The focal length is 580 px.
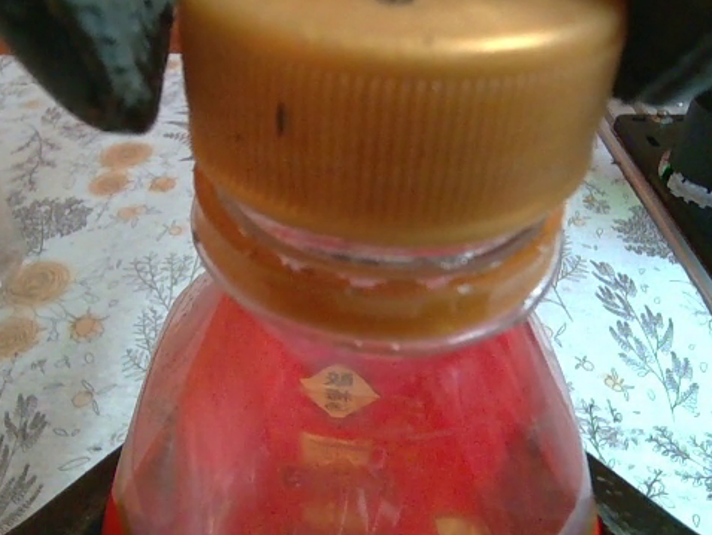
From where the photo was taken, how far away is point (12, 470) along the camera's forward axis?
0.248m

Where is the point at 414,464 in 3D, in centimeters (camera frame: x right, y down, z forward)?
(0.6, 2.1, 6.4)

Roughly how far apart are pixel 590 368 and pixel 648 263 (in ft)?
0.328

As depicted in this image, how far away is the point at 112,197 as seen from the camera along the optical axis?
400 millimetres

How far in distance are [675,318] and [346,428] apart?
31.2 cm

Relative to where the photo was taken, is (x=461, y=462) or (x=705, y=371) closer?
(x=461, y=462)

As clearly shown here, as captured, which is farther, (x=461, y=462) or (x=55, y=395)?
(x=55, y=395)

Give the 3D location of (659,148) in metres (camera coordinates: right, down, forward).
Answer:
(0.228, -0.090, 0.438)

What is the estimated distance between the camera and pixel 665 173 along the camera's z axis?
15.88 inches

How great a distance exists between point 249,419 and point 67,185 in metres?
0.405

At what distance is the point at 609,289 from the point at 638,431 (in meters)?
0.094

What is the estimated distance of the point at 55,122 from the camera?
48.2 cm

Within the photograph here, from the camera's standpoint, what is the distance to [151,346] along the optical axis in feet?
0.988

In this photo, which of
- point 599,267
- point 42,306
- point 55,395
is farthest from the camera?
point 599,267

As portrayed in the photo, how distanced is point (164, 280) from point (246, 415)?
29.1 cm

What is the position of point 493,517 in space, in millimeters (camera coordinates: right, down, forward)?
(15, 27, 64)

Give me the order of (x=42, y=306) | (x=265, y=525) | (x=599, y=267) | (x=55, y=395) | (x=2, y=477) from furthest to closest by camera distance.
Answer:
(x=599, y=267) → (x=42, y=306) → (x=55, y=395) → (x=2, y=477) → (x=265, y=525)

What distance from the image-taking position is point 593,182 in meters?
0.421

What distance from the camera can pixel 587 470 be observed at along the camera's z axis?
0.074m

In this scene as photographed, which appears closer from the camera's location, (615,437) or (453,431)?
(453,431)

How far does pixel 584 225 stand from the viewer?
1.255ft

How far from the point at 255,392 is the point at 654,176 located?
422 mm

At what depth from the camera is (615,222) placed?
1.265ft
